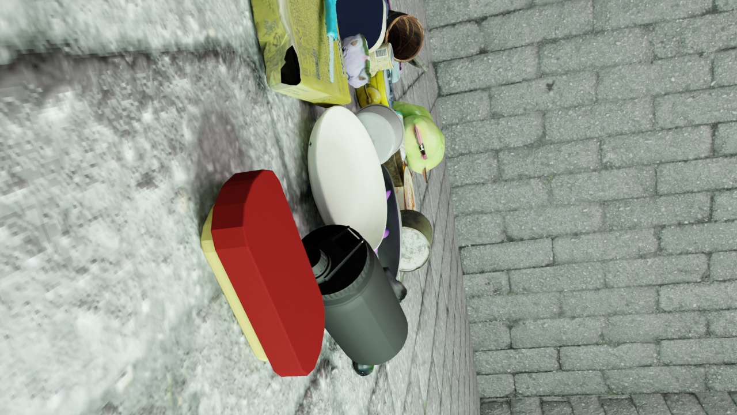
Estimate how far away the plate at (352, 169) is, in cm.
64.7
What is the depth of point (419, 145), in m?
1.036
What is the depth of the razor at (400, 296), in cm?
72.1
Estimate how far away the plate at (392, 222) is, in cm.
81.0
